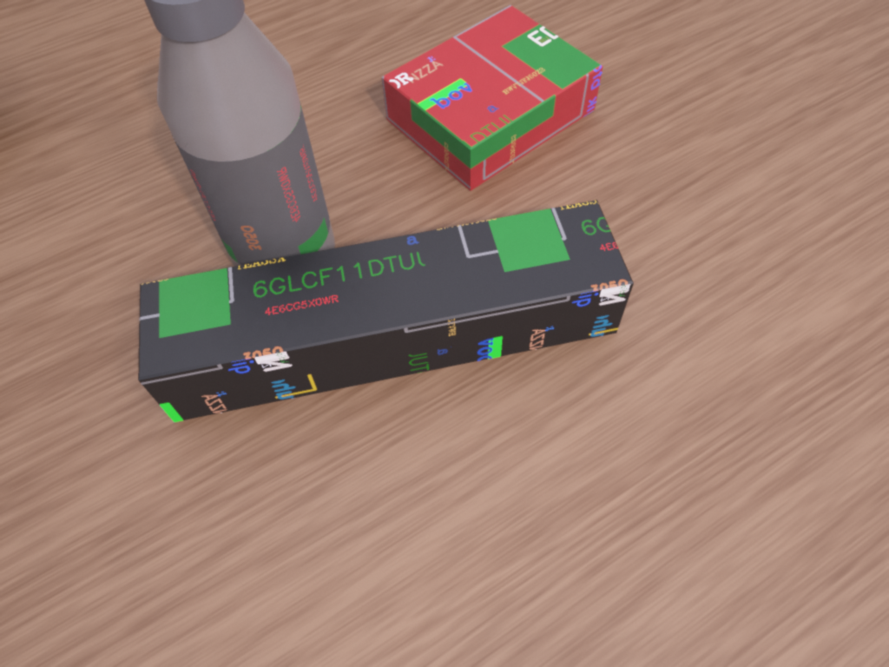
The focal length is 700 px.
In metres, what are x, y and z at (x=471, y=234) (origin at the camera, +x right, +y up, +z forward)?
(0.011, 0.041, 0.291)

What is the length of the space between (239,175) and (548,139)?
17.6 cm

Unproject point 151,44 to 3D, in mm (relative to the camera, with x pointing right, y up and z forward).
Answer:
(-177, 174, 425)

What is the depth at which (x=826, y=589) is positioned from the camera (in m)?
0.252

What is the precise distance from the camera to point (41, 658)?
0.247 meters

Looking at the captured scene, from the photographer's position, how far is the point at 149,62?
41.6cm

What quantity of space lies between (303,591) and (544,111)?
0.247m

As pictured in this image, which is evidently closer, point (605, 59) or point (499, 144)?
point (499, 144)

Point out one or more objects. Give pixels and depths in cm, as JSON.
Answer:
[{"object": "bottle", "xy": [240, 129], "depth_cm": 24.7}]

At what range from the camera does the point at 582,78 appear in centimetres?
35.4

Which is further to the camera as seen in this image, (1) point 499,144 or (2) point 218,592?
(1) point 499,144

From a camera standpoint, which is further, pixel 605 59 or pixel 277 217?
pixel 605 59

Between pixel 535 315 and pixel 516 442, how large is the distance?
0.052 metres

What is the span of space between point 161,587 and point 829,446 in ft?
0.860

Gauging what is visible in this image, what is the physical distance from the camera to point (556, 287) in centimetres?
27.6

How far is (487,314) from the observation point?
27.4cm

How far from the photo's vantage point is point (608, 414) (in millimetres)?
290

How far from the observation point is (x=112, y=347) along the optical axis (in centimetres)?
31.3
